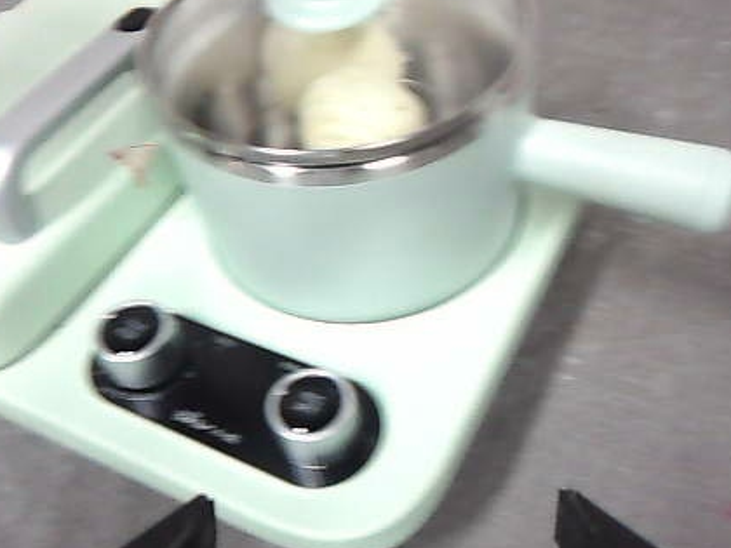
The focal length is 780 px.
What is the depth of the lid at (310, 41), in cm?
31.5
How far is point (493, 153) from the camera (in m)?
0.294
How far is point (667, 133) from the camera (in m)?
0.475
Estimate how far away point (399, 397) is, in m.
0.313
